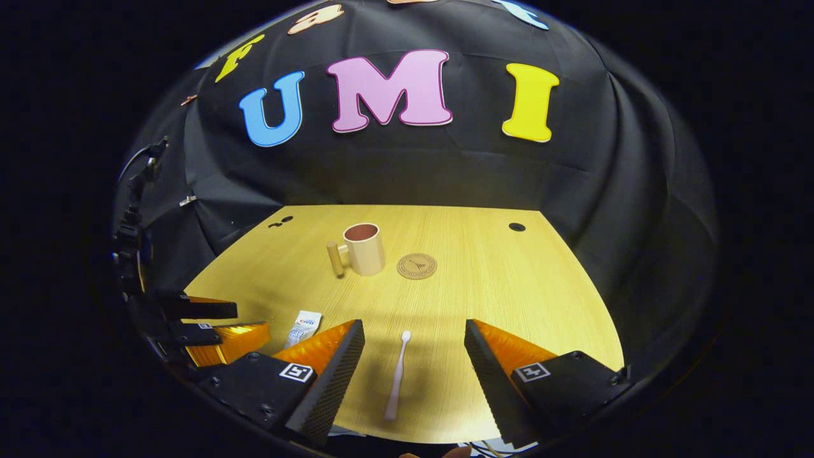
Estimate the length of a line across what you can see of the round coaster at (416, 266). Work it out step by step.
Actual span ≈ 8.3 cm
Edges: (397, 266), (436, 266)
Span in the image = 436 - 397 = 39 px
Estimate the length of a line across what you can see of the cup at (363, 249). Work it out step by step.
Actual span ≈ 10.2 cm
Edges: (329, 255), (382, 246)
Span in the image = √((382 - 329)² + (255 - 246)²) = 54 px
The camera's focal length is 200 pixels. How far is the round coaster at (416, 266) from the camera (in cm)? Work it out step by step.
Distance from the camera = focal length · actual span / span in the image = 200 · 8.3 / 39 = 42.6 cm
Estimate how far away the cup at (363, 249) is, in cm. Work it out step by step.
Distance from the camera = focal length · actual span / span in the image = 200 · 10.2 / 54 = 37.8 cm
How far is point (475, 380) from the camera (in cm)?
19.3
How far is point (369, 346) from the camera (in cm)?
25.5
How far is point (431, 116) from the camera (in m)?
0.495
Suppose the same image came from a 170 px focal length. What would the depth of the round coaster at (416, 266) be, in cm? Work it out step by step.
Distance from the camera = focal length · actual span / span in the image = 170 · 8.3 / 39 = 36.2 cm
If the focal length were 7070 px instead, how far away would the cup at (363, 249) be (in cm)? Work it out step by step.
Distance from the camera = focal length · actual span / span in the image = 7070 · 10.2 / 54 = 1335.4 cm
